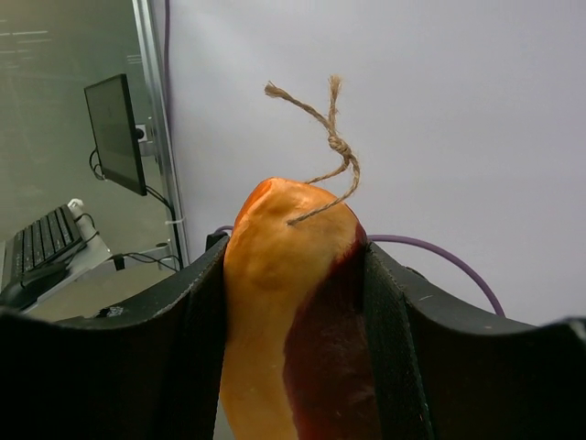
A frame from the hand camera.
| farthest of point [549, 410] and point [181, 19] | Point [181, 19] |
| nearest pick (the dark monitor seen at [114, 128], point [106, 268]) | The dark monitor seen at [114, 128] |
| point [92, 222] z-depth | 77.2 cm |
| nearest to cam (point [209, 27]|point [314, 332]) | Point [314, 332] |
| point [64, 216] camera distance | 80.6 cm |
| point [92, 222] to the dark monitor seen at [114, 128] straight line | 20.8 cm |
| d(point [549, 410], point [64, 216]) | 94.2 cm |
